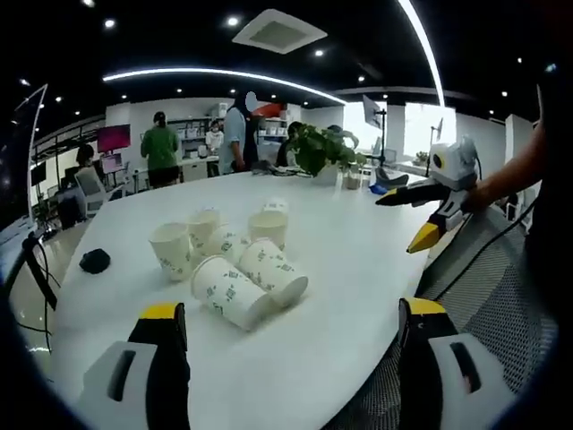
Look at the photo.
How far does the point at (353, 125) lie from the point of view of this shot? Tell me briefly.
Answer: The point at (353, 125) has a depth from the camera of 207.3 inches.
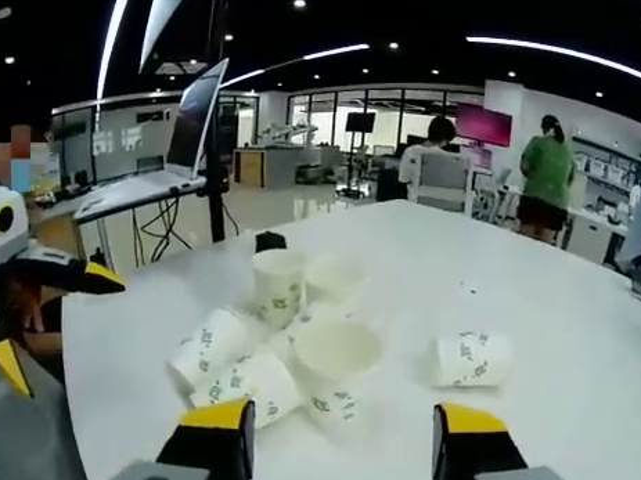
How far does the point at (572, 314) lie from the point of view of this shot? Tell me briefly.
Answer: The point at (572, 314) has a depth from the camera of 15.4 inches.
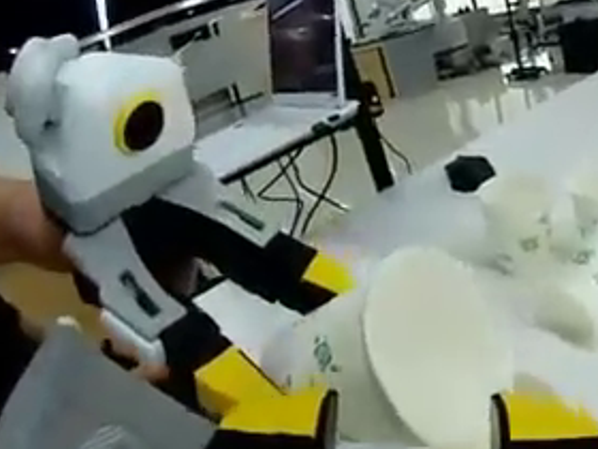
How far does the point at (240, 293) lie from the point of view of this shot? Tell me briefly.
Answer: The point at (240, 293) has a depth from the camera of 22.5 inches.
